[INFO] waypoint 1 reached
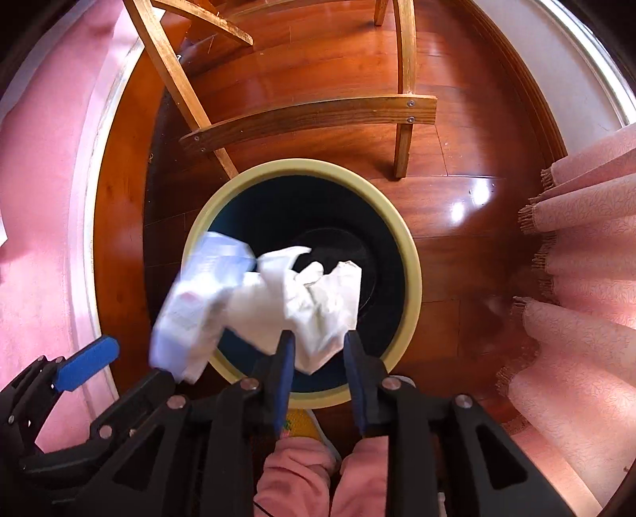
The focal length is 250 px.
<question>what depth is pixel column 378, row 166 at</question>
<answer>Maybe 42.9 centimetres.</answer>
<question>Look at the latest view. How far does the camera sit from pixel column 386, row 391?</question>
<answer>Depth: 7.2 centimetres.</answer>
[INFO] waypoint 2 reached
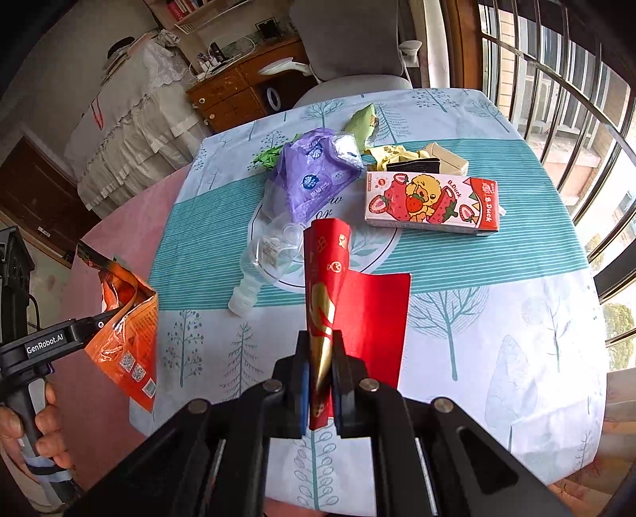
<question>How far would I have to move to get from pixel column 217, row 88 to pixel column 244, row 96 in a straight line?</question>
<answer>Straight line: 16.4 centimetres.</answer>
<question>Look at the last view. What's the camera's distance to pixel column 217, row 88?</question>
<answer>93.1 centimetres from the camera.</answer>
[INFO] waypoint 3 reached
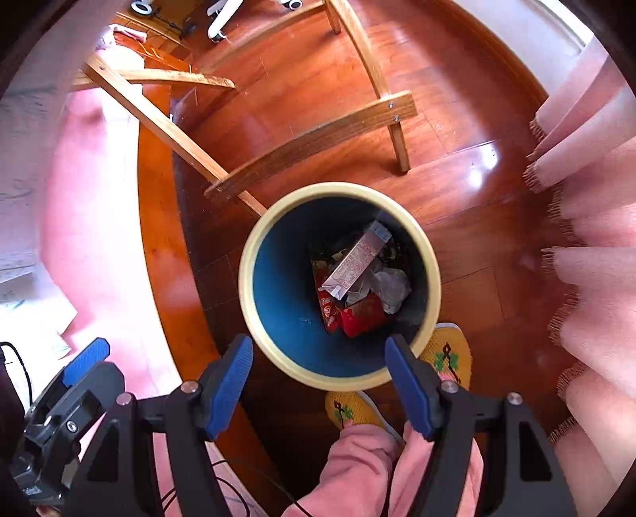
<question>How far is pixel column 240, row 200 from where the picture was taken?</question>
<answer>46.3 centimetres or so.</answer>
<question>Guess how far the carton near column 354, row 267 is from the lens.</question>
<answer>It's about 37.5 centimetres away.</answer>
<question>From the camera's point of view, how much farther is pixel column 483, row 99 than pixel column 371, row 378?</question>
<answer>10.2 centimetres, approximately.</answer>
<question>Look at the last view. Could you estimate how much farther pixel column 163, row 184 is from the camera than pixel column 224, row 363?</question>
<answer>Something like 34.8 centimetres.</answer>
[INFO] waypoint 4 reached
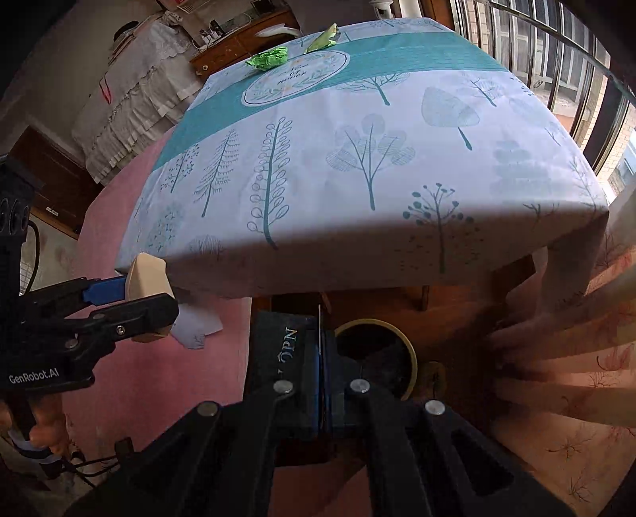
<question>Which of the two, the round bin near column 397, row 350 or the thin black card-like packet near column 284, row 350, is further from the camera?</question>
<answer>The round bin is further.</answer>
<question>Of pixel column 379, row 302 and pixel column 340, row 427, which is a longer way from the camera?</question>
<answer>Pixel column 379, row 302, I'd say.</answer>
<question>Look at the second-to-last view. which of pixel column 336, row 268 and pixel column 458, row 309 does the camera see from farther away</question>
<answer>Looks like pixel column 458, row 309.</answer>
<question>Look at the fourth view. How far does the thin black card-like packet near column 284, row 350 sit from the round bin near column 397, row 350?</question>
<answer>51.7 centimetres</answer>
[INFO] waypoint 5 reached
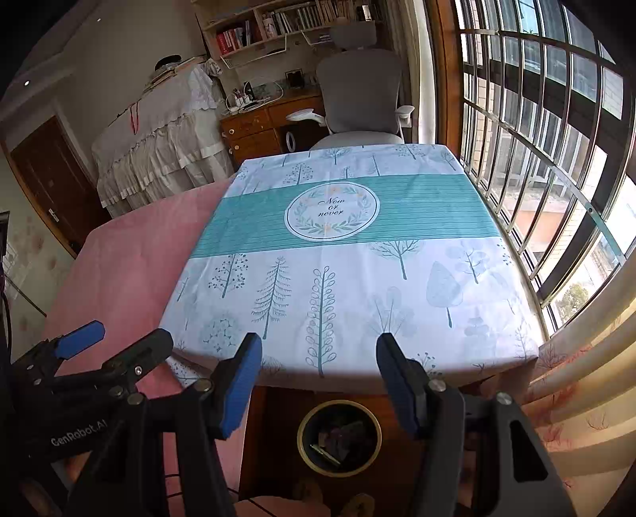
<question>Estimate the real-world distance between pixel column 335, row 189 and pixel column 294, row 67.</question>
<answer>Straight line: 154.4 centimetres.</answer>
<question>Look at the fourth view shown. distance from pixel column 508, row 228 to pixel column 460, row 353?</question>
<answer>Roughly 65.4 centimetres.</answer>
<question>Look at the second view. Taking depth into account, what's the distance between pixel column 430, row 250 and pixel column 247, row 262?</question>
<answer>That's roughly 21.0 centimetres.</answer>
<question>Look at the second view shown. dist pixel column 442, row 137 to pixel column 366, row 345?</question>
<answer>About 33.1 centimetres apart.</answer>
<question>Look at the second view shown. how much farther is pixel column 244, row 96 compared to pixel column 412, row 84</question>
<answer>Pixel column 244, row 96 is farther by 24.6 centimetres.</answer>
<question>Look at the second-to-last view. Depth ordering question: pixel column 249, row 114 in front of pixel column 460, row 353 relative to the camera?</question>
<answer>Yes</answer>
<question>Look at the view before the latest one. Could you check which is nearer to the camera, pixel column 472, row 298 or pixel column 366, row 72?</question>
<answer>Pixel column 366, row 72 is nearer the lens.</answer>
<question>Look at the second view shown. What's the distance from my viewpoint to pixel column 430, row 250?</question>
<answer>It's 23.1 centimetres away.</answer>
